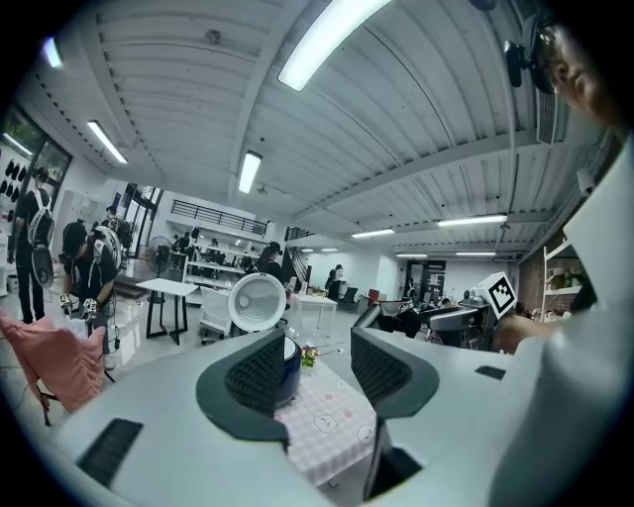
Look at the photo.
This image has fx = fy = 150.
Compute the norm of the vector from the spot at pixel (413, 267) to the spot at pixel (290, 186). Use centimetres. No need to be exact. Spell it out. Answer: four hundred sixty-five centimetres
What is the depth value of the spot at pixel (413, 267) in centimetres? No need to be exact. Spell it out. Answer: four hundred sixty-six centimetres
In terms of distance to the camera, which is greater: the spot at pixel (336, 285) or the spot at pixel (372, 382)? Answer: the spot at pixel (336, 285)
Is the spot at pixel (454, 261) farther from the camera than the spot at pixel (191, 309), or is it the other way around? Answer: the spot at pixel (454, 261)
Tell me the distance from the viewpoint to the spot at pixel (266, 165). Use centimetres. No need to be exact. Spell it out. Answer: two hundred twenty-three centimetres
